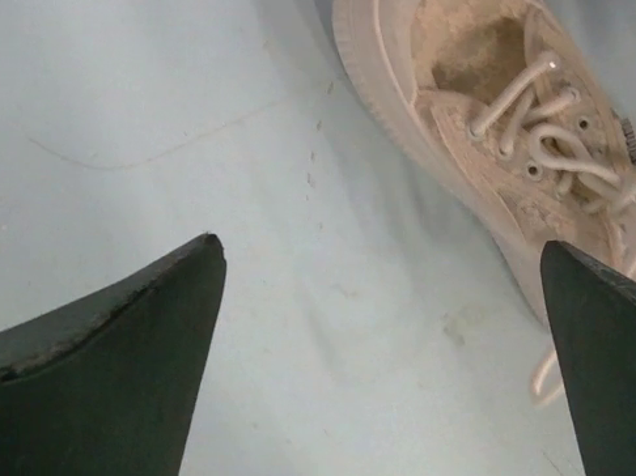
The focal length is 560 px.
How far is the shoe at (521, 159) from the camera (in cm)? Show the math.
Physical span ≈ 8.2 cm
Edges: (466, 204), (604, 93)
Apparent span = √((604 − 466)² + (204 − 93)²) = 177 px
Distance = focal length × physical span ÷ apparent span = 560 × 8.2 ÷ 177 = 25.9 cm
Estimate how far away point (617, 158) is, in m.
0.26
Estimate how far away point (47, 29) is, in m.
0.25
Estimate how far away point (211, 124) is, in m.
0.27
